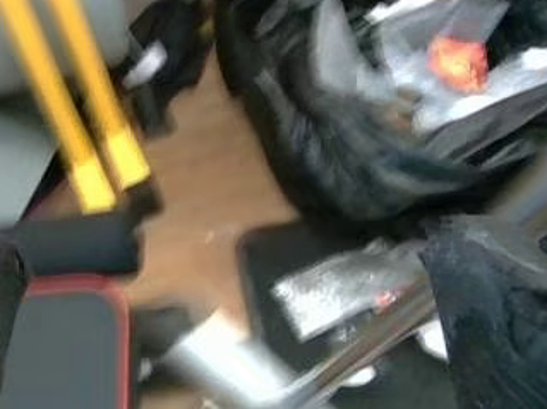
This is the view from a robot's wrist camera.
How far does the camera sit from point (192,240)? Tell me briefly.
Close to 1.103 m.
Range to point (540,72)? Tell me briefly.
0.975 m from the camera.
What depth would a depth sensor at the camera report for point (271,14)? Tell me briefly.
Somewhere near 1.006 m.
